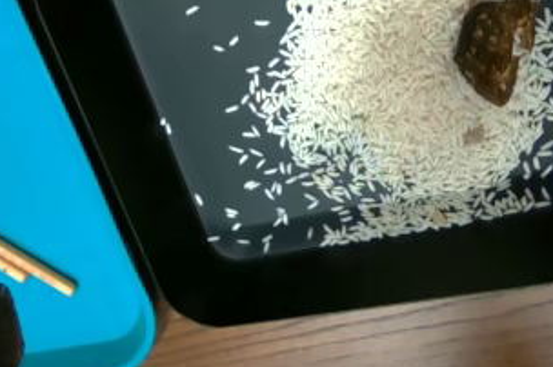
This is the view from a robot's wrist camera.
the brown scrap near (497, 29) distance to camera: 21.7 cm
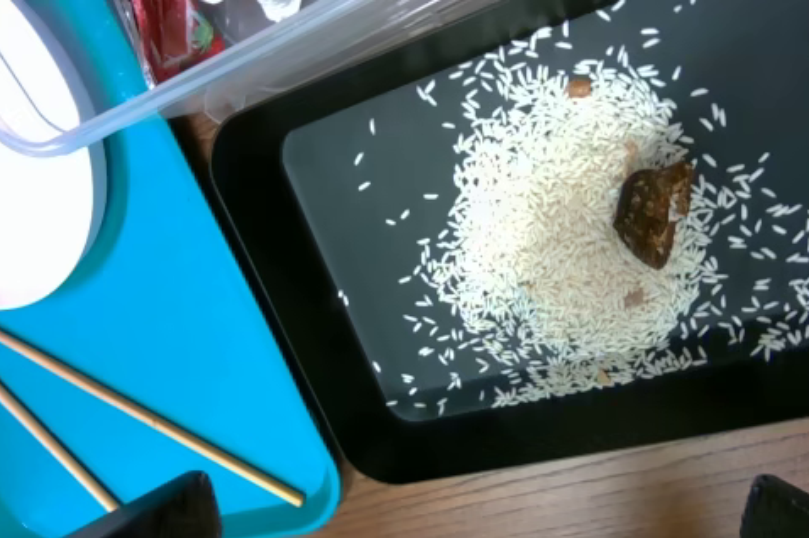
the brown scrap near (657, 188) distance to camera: 21.7 cm
